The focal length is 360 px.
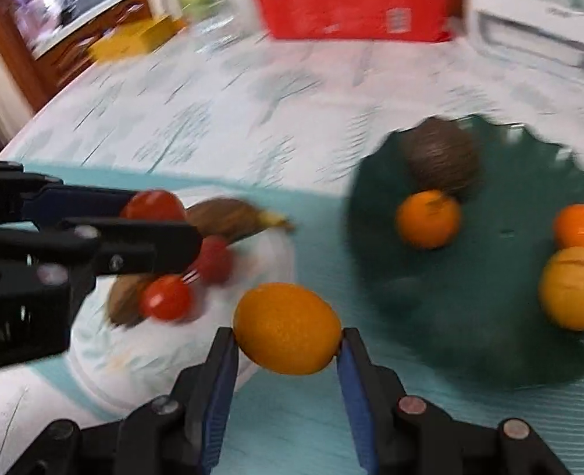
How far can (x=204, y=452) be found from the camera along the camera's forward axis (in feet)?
0.222

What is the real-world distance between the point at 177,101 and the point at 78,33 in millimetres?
1355

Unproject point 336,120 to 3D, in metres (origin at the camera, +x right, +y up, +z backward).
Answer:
(0.046, 0.120, -0.351)

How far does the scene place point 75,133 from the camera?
45.2cm

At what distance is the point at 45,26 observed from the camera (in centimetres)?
106.7

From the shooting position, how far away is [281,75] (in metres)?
0.433

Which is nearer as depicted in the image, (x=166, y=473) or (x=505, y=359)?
(x=166, y=473)

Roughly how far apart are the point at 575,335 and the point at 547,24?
397 mm

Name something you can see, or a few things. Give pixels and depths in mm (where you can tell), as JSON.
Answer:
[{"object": "teal mat", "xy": [577, 456]}, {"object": "dark green plate", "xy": [490, 357], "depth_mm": 173}, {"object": "white plate", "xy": [94, 368], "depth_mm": 225}]

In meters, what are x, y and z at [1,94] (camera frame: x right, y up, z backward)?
(-1.275, 0.642, -1.078)

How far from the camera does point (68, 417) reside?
20.1cm

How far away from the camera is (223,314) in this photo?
0.239 m

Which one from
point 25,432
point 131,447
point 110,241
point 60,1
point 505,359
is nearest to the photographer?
point 131,447

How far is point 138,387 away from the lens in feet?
0.698

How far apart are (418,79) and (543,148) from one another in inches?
7.26

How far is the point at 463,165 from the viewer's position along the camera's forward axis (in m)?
0.224

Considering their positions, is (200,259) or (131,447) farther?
(200,259)

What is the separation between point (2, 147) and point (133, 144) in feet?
4.396
